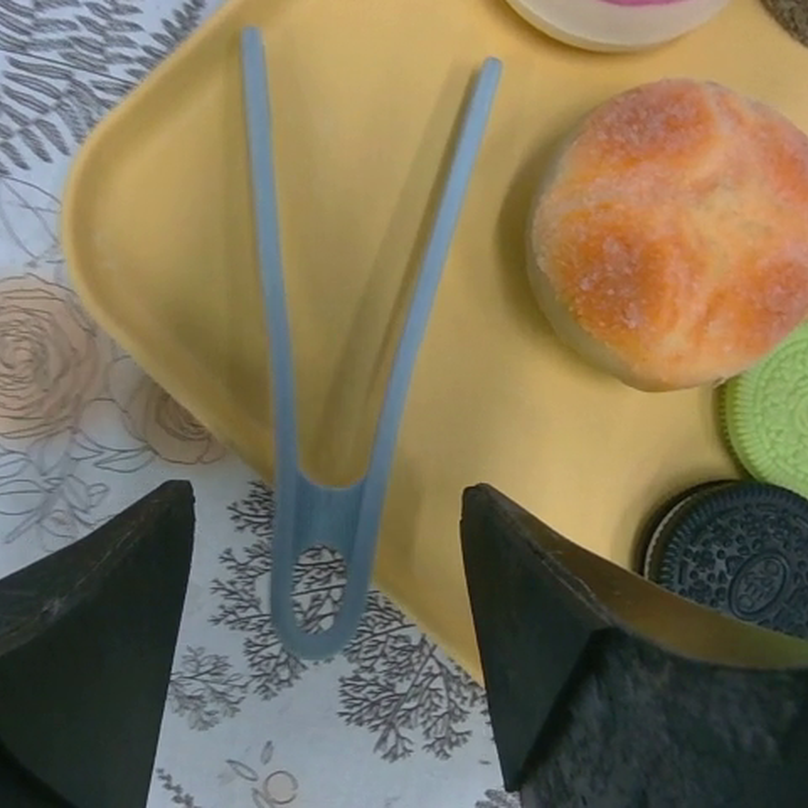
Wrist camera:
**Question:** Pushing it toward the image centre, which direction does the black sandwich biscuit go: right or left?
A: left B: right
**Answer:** A

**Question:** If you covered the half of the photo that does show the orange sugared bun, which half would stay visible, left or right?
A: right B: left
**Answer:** B

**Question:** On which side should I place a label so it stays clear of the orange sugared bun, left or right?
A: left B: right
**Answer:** A

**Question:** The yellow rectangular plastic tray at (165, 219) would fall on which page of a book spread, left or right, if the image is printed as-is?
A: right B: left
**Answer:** B

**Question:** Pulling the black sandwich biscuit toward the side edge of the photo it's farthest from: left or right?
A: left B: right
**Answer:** A

